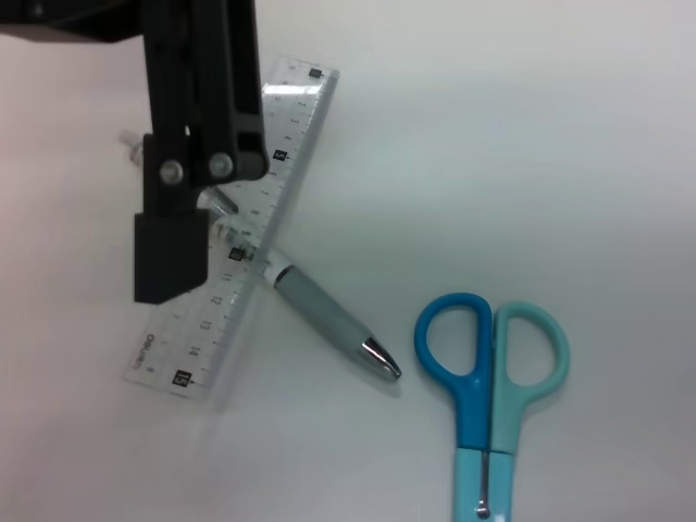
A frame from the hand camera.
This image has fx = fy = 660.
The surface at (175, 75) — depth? 133 millimetres
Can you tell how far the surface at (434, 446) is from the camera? 224 millimetres
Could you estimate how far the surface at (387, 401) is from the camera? 231 millimetres
